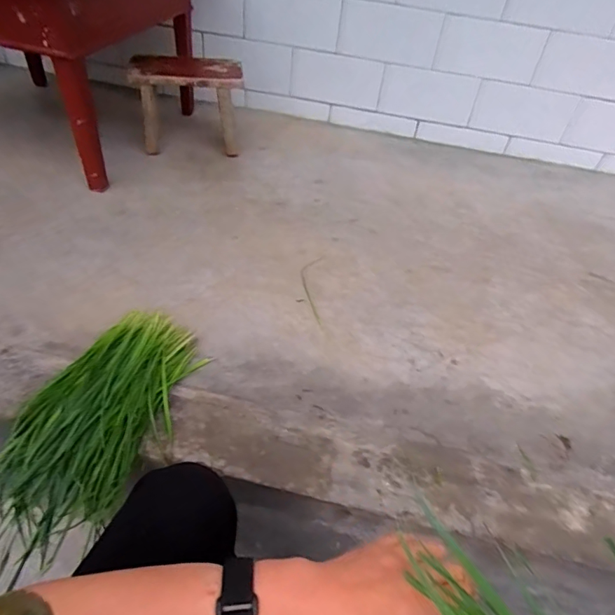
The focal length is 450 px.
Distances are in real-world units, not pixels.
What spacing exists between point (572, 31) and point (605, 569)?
4.414 ft

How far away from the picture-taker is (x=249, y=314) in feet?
2.639

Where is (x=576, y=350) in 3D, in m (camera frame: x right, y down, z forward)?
(0.486, 0.078, 0.813)

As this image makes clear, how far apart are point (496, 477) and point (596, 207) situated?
970mm

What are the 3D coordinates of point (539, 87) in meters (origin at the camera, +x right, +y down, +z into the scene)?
(0.693, -0.655, 1.340)

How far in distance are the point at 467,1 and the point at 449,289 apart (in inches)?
35.96

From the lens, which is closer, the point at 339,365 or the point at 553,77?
the point at 339,365

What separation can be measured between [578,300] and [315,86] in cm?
103.6

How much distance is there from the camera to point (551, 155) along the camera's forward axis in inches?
57.66

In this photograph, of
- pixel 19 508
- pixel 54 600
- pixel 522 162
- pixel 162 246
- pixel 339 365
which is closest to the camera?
pixel 54 600

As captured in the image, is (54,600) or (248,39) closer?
(54,600)

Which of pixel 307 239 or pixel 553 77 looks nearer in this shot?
pixel 307 239

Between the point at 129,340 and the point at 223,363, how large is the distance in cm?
14.5

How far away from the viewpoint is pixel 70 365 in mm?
671

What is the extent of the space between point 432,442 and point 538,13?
124.9 cm

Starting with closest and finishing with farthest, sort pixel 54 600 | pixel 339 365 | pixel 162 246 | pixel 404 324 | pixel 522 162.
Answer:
pixel 54 600
pixel 339 365
pixel 404 324
pixel 162 246
pixel 522 162

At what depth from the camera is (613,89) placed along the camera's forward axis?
1.317 metres

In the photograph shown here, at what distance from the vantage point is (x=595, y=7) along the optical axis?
1209mm

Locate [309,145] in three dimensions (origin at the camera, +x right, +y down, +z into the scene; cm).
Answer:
(0.7, -49.5, 137.0)

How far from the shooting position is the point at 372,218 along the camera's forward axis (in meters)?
1.088

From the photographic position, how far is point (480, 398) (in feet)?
2.352

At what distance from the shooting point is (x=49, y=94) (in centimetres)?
146.2

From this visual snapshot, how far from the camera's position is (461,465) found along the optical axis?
24.67 inches
